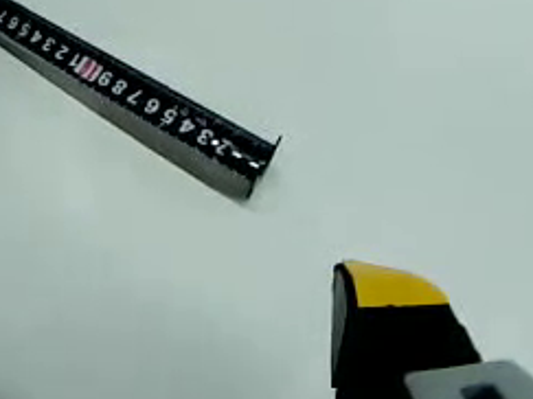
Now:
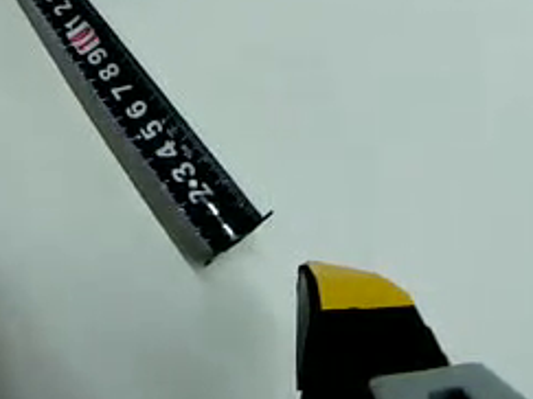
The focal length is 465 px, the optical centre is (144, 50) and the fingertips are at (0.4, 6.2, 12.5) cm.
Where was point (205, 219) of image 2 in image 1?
[236, 162]
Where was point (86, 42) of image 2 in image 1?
[92, 71]
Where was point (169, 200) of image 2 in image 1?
[204, 159]
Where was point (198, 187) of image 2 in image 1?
[220, 143]
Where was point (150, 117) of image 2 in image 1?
[164, 108]
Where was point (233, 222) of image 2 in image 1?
[256, 157]
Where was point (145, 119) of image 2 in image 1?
[161, 110]
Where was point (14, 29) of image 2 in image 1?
[25, 83]
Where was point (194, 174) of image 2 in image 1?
[213, 135]
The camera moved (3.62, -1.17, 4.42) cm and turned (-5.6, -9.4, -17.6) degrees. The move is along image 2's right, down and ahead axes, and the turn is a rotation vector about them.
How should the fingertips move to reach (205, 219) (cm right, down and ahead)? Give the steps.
In image 1: (236, 162)
Lens distortion: small
Corrected for the turn = (236, 162) rotated by (5.6, 9.4, 17.6) degrees = (282, 154)
Disparity in x = 282 - 205 = 77 px
Pixels from centre = 282 - 144 = 138 px
Depth = (focal length × move right - pixels from centre × move ahead) / disparity = (465 × 3.62 - 138 × 4.42) / 77 = (1683.3 - 609.96) / 77 = 1073.34 / 77 = 13.9 cm
Right of the camera ≈ 1.9 cm
Down from the camera ≈ 5.4 cm
From the fingertips = (right, down, depth) - fingertips = (1.9, 5.4, 13.9) - (0.4, 6.2, 12.5) = (1.5, -0.8, 1.4) cm
Between the fingers? maybe
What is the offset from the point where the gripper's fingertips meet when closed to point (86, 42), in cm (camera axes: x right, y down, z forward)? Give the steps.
In image 1: (92, 71)
Lens distortion: small
Corrected for the turn = (92, 71) rotated by (5.6, 9.4, 17.6) degrees = (170, 21)
Disparity in x = 170 - 86 = 84 px
Pixels from centre = 170 - 144 = 26 px
Depth = (focal length × move right - pixels from centre × move ahead) / disparity = (465 × 3.62 - 26 × 4.42) / 84 = (1683.3 - 114.92) / 84 = 1568.38 / 84 = 18.7 cm
Right of the camera = (x - centre x) × depth / focal length = (86 - 144) × 18.7 / 465 = -2.3 cm
Down from the camera = (y - centre y) × depth / focal length = (42 - 50) × 18.7 / 465 = -0.3 cm
From the fingertips = (right, down, depth) - fingertips = (-2.3, -0.3, 18.7) - (0.4, 6.2, 12.5) = (-2.7, -6.5, 6.2) cm
Between the fingers? no
